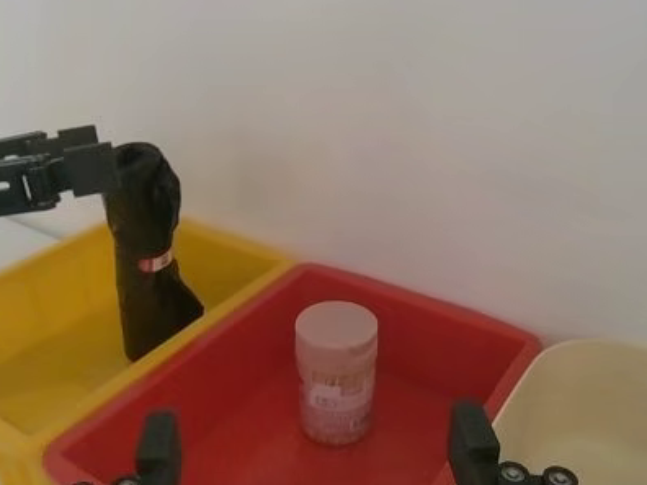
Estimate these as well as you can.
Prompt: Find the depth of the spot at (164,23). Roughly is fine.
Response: The depth is 19 in.

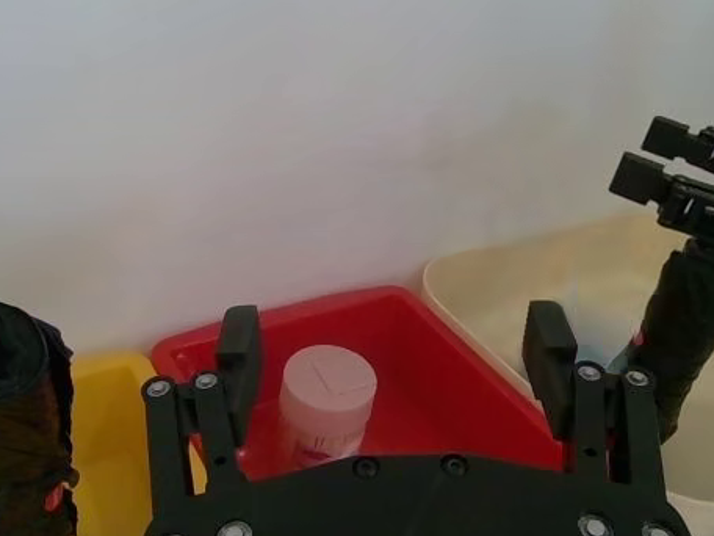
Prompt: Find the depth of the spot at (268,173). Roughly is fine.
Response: The depth is 13 in.

